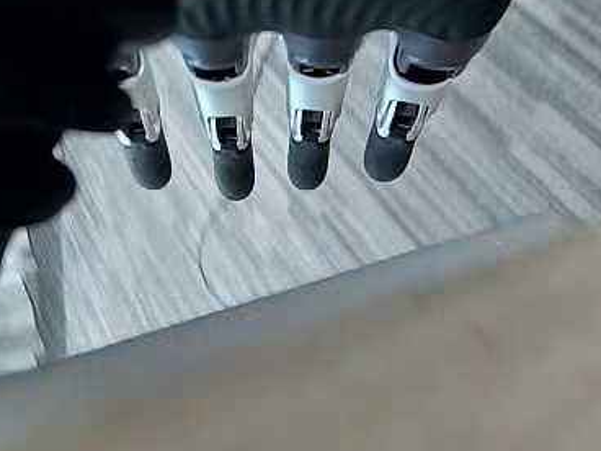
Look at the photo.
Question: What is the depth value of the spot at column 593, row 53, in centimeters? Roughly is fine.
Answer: about 70cm

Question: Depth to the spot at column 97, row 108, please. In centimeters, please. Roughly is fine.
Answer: about 5cm

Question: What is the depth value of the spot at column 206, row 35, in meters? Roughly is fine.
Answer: about 0.07m

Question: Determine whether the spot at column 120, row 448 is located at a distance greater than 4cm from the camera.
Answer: yes

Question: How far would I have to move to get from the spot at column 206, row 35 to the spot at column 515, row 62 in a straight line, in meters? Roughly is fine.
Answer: about 0.78m

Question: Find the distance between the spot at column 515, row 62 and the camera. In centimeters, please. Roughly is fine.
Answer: about 77cm

